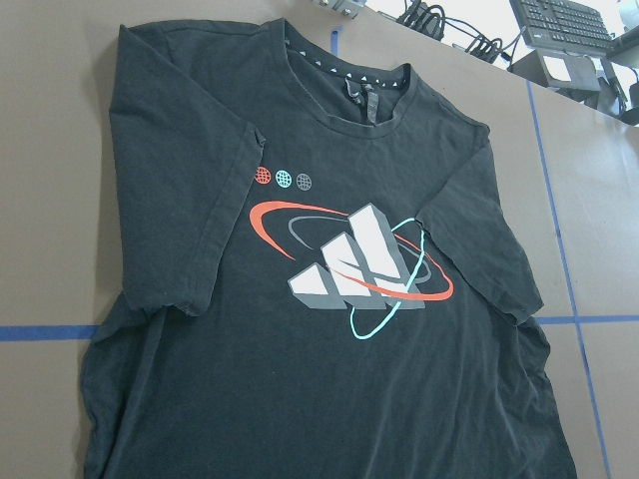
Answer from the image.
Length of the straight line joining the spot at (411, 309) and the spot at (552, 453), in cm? 26.2
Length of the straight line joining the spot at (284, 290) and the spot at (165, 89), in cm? 20.4
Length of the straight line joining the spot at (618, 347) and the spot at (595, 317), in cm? 6.7
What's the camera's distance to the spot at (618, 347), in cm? 71.4
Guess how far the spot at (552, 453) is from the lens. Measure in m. 0.558
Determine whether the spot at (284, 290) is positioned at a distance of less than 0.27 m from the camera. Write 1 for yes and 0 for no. 0
